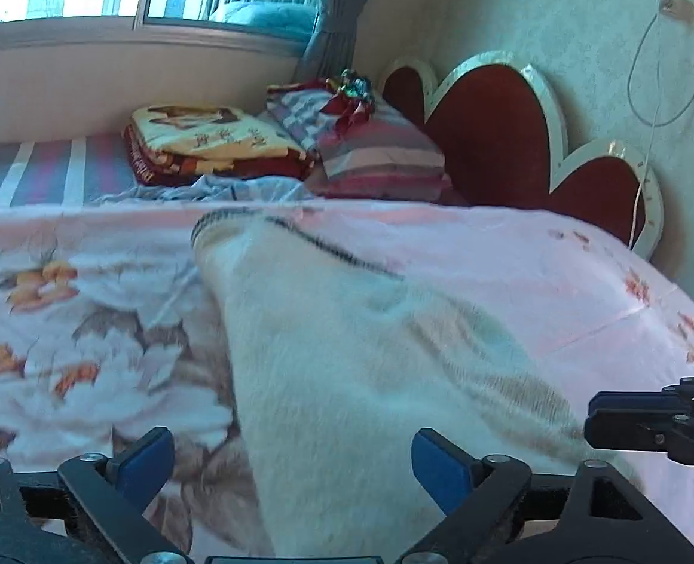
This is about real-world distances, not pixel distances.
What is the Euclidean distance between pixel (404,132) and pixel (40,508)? 150.1cm
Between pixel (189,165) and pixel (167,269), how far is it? 92.7cm
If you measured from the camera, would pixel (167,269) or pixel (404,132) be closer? pixel (167,269)
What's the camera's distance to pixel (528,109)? 139.8cm
